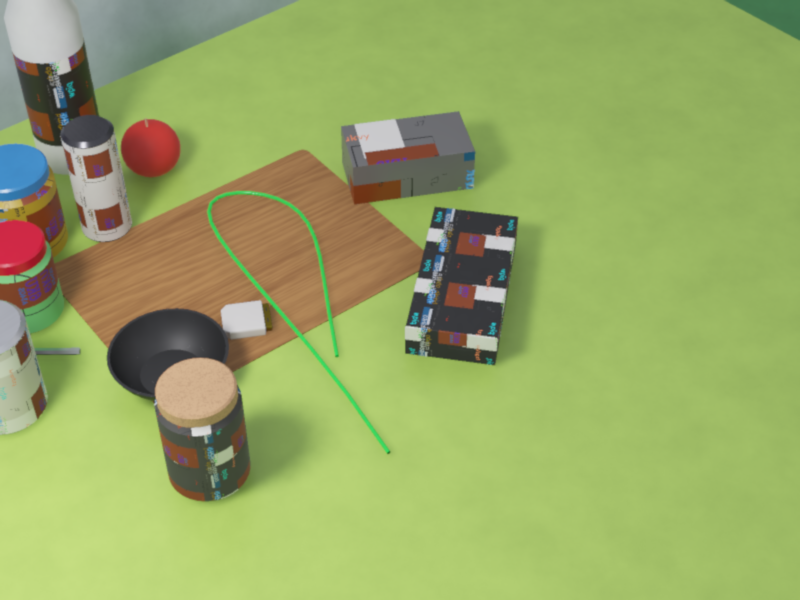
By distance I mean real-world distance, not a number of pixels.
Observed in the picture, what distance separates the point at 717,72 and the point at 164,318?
772mm

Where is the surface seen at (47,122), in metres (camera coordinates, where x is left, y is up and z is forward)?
(0.384, 0.193, 1.408)

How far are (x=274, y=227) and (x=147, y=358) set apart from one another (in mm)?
224

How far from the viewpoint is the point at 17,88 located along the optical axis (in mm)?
1679

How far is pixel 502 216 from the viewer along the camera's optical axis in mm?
1351

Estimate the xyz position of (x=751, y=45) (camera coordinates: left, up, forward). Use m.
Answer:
(-0.447, 0.324, 1.644)

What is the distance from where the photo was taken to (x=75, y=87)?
1.388 meters

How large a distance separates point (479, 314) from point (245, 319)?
232 mm

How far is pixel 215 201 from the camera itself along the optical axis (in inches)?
55.94

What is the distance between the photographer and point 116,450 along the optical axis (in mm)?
1180

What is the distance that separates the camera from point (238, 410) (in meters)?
1.087

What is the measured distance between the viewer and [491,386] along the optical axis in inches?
48.66

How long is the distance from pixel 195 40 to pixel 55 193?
0.575 metres

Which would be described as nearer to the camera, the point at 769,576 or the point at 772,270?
the point at 769,576

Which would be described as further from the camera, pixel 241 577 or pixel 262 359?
pixel 262 359

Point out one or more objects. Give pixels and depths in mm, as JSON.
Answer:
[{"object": "jar", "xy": [202, 429], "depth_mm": 1069}, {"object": "box", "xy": [407, 157], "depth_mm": 1394}]

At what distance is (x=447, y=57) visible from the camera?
1623 mm

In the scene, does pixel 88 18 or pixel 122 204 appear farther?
pixel 88 18
